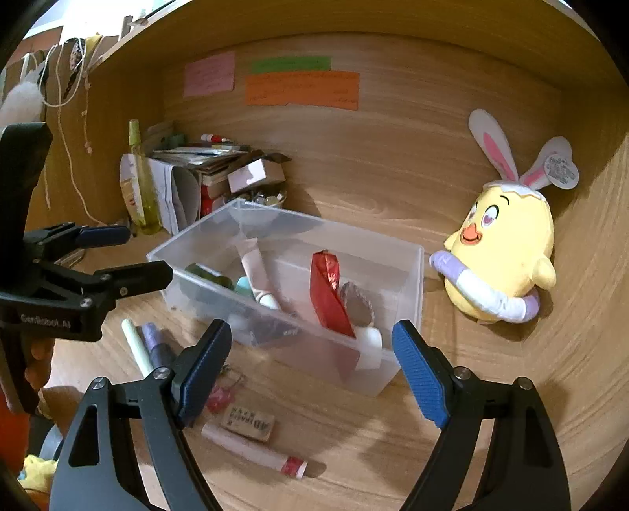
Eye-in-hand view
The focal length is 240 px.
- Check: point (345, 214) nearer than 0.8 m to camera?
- yes
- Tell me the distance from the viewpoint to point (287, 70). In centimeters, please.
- 31.2 cm
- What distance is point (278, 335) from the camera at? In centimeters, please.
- 18.7 cm
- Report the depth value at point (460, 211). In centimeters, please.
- 32.5 cm
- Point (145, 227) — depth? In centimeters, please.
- 38.7 cm
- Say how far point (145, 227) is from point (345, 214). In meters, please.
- 0.378 m
